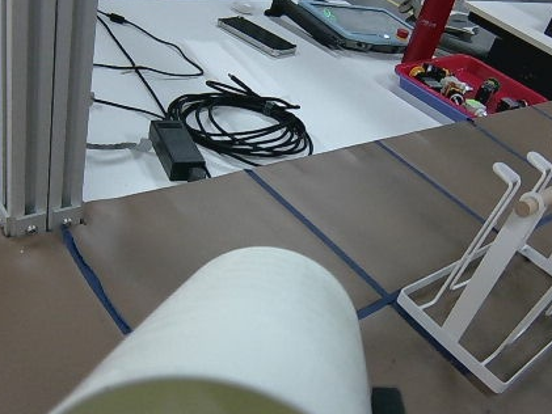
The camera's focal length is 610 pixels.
Prompt: Range to the point at x=110, y=299?
Response: Approximately 0.518 m.

Prompt: Please compare the point at x=92, y=207 and the point at x=58, y=384 and say which is nearer to the camera.
Response: The point at x=58, y=384.

Prompt: Which of the point at x=71, y=20 or the point at x=463, y=97 is the shorter distance from the camera?
Response: The point at x=71, y=20.

Prompt: Looking at this photo, what's the depth of the point at x=543, y=58?
Response: Approximately 1.957 m.

Prompt: Need depth of the point at x=445, y=117 from the camera.
Response: Approximately 1.183 m.

Prompt: dist the point at x=58, y=384 to the point at x=543, y=58?
Response: Approximately 1.939 m.

